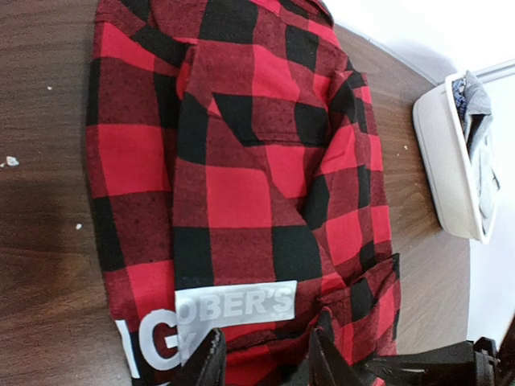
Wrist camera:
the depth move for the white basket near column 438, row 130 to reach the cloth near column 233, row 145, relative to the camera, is closer
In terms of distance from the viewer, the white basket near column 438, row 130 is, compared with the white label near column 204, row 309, farther.
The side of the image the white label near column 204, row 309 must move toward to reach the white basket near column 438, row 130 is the right.
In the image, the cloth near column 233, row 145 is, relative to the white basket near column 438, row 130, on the left.
